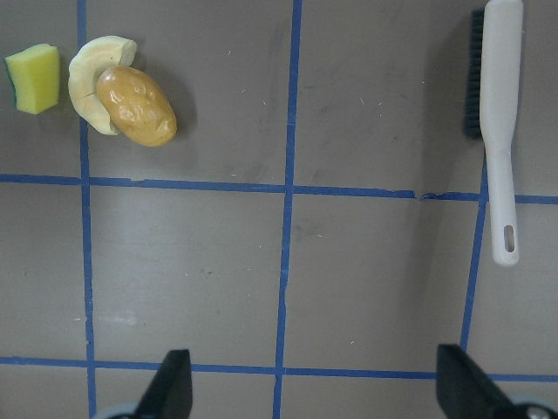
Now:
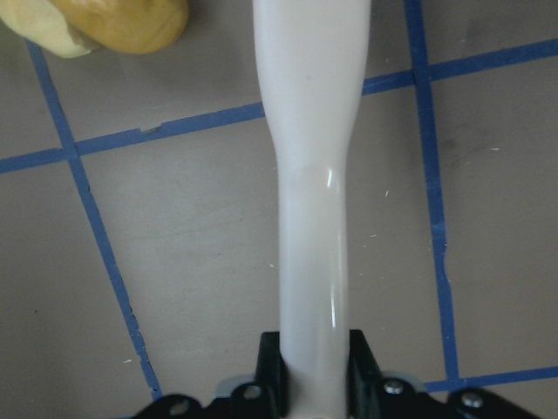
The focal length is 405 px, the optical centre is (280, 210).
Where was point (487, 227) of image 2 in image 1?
[311, 277]
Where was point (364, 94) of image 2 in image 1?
[258, 192]
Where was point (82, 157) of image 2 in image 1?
[90, 186]
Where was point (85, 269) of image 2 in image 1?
[69, 253]
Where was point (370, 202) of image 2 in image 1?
[251, 250]
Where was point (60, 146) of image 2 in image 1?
[79, 177]
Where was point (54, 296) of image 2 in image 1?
[42, 266]
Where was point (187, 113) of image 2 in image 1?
[161, 177]
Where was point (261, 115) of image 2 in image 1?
[201, 189]
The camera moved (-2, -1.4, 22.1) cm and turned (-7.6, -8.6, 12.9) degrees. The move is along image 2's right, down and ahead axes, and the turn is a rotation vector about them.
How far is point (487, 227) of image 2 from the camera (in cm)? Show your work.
Match in image 1: (311, 277)
Lens distortion: small
With the camera's turn undone = (311, 277) rotated by (7.6, 8.6, -12.9) degrees = (381, 208)
Shift in x = 381 - 487 = -106 px
Pixels from centre = 381 - 280 = 101 px
Depth = (focal length * move right - pixels from centre * move ahead) / shift = (405 * (-2) - 101 * 22.1) / (-106) = (-810 - 2232.1) / (-106) = -3042.1 / (-106) = 28.7 cm
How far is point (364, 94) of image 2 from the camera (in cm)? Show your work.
Match in image 1: (258, 192)
Lens distortion: small
With the camera's turn undone = (258, 192) rotated by (7.6, 8.6, -12.9) degrees = (309, 136)
Shift in x = 309 - 364 = -55 px
Pixels from centre = 309 - 280 = 29 px
Depth = (focal length * move right - pixels from centre * move ahead) / shift = (405 * (-2) - 29 * 22.1) / (-55) = (-810 - 640.9) / (-55) = -1450.9 / (-55) = 26.4 cm
